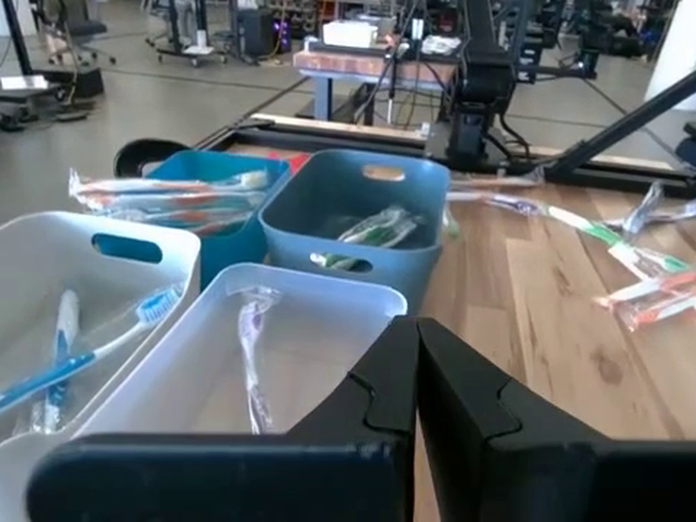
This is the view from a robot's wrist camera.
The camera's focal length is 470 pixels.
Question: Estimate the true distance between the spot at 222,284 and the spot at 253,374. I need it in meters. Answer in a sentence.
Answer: The direct distance between the spot at 222,284 and the spot at 253,374 works out to 0.064 meters.

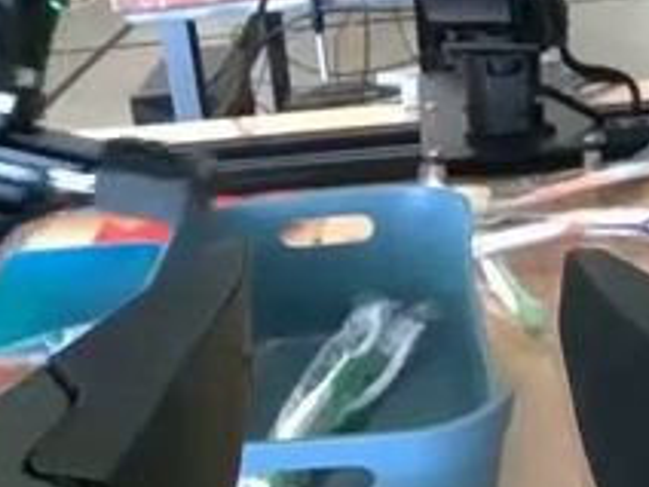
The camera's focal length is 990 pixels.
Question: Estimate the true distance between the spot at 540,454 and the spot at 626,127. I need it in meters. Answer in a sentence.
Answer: The direct distance between the spot at 540,454 and the spot at 626,127 works out to 0.340 meters.

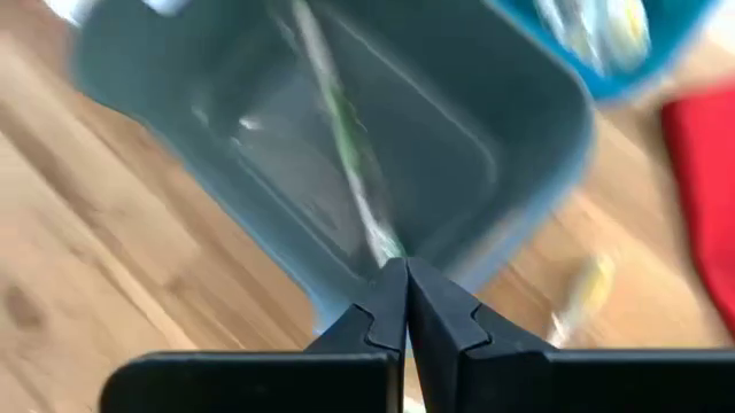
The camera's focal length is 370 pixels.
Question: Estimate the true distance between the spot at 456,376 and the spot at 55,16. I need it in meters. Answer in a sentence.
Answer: The direct distance between the spot at 456,376 and the spot at 55,16 works out to 0.341 meters.

